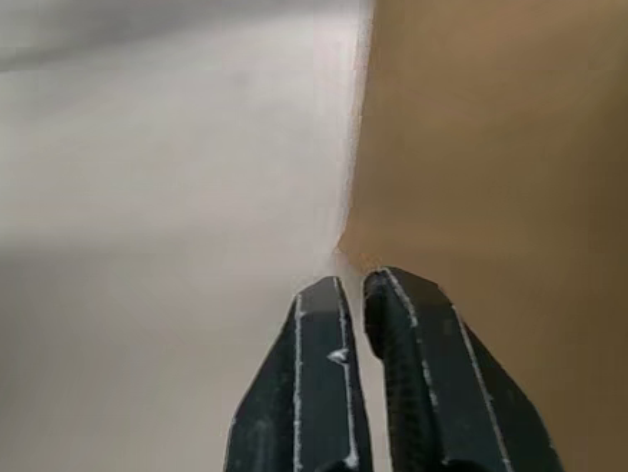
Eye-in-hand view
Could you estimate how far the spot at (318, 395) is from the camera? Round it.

Roughly 7 centimeters

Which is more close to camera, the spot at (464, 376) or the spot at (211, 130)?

The spot at (464, 376)

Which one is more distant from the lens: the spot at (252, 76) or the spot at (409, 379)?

The spot at (252, 76)

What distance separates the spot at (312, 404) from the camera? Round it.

Roughly 6 centimeters

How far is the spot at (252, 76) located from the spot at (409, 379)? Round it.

Roughly 21 centimeters

